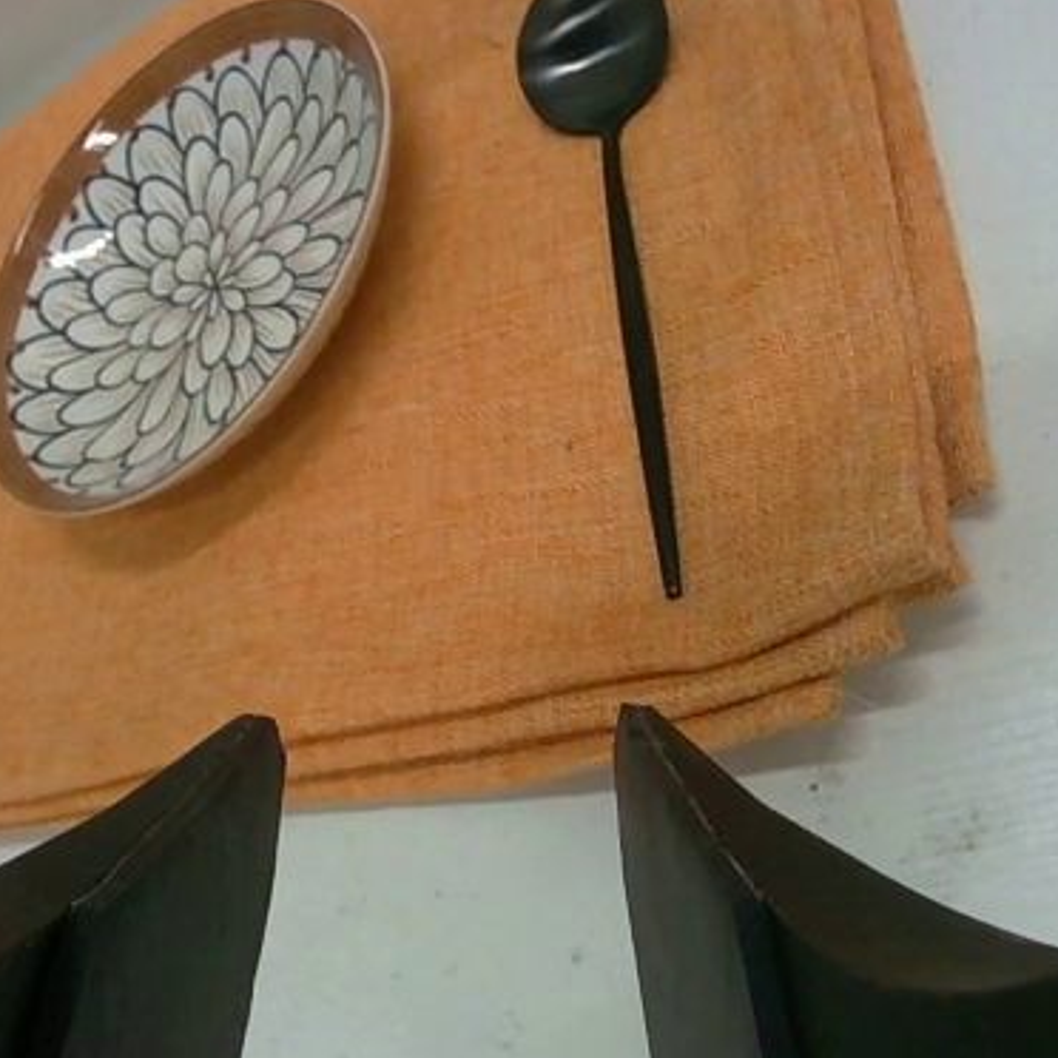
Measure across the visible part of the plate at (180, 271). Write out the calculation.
Physical size ≈ 19.8 cm
Edges: (46, 509), (331, 3)
Apparent size = sqrt((331 - 46)^2 + (509 - 3)^2) = 581 px
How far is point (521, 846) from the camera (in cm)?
28.5
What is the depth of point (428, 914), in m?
0.29
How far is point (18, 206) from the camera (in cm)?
52.4
